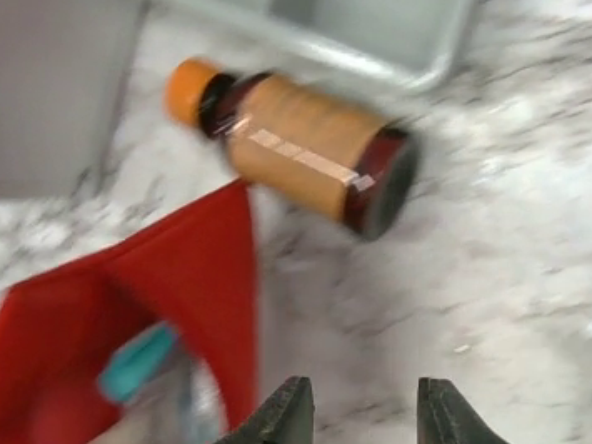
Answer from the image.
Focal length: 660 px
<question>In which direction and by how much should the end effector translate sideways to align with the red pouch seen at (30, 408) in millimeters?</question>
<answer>left: 104</answer>
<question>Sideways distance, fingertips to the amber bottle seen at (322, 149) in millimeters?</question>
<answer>left: 17</answer>
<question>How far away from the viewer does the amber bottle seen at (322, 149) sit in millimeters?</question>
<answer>229</answer>
